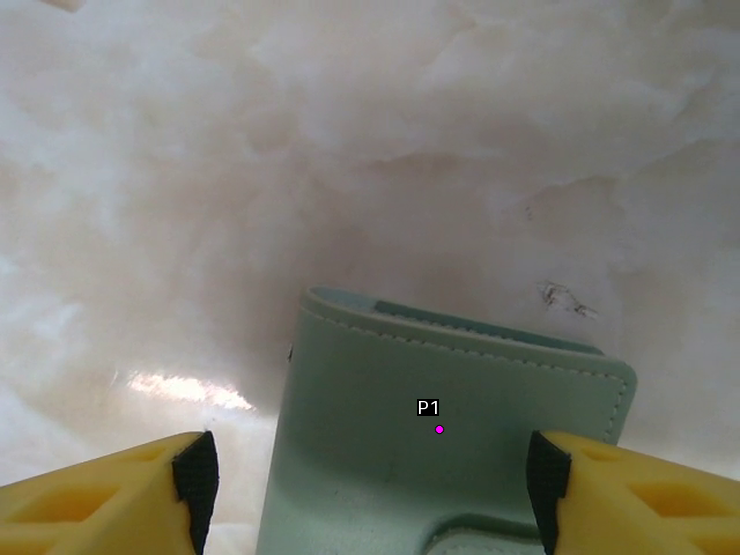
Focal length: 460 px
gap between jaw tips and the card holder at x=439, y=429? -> 1.5 cm
